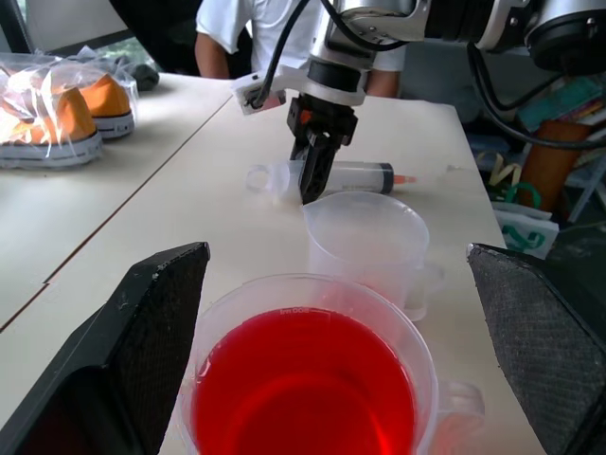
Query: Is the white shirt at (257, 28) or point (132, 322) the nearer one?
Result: Point (132, 322)
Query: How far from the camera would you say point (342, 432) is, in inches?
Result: 7 in
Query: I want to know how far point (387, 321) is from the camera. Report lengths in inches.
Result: 6 in
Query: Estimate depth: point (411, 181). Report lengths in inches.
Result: 17 in
